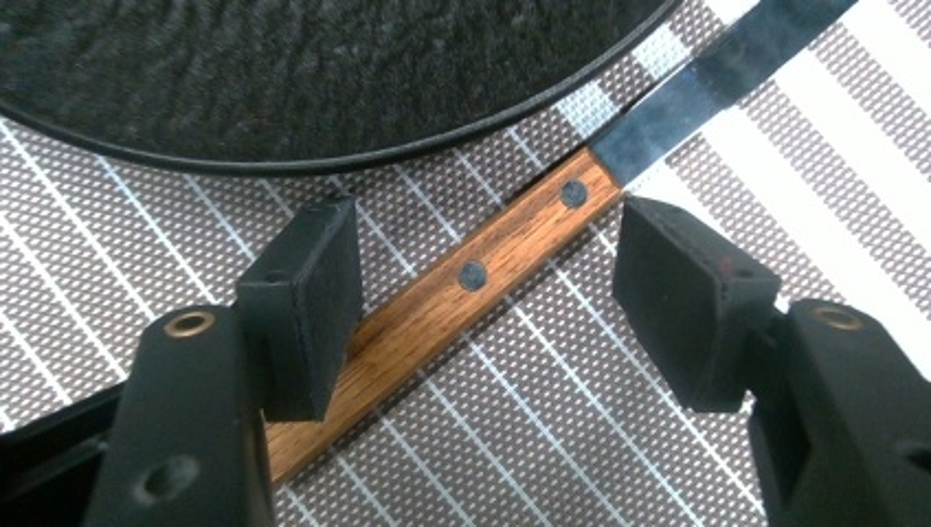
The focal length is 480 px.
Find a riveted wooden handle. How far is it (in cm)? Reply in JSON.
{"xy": [418, 323], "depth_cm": 12.5}
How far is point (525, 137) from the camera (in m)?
0.137
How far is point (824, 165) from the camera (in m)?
0.132
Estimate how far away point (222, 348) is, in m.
0.067
